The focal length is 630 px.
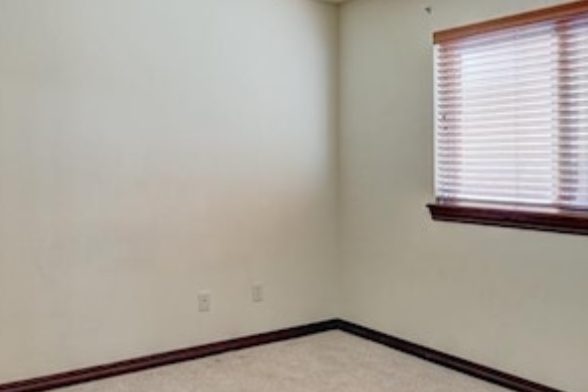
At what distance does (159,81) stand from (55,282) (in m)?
1.30

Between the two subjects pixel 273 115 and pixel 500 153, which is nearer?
pixel 500 153

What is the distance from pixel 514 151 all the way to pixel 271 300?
6.05 ft

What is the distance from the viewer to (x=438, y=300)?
392 cm

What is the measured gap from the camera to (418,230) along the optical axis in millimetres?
4048

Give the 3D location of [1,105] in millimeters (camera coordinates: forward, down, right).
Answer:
(3133, -469, -1520)

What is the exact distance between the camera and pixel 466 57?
148 inches

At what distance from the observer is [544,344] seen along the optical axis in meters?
3.37

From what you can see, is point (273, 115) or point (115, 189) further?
point (273, 115)

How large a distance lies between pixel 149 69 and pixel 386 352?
2310mm

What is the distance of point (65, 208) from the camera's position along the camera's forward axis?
3.38 m

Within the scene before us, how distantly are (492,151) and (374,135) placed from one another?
3.00ft

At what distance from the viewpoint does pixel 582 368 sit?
3.20 meters

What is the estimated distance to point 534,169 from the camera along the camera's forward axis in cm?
343

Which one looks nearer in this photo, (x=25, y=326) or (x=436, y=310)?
(x=25, y=326)

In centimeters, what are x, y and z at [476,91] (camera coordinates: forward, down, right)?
(371, -62, 107)

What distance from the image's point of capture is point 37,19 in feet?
10.6

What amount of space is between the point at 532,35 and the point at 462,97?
1.83ft

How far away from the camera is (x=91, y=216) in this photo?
11.4ft

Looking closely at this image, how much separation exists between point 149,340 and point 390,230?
67.2 inches

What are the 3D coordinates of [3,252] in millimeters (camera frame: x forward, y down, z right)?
(3177, 288, -1511)
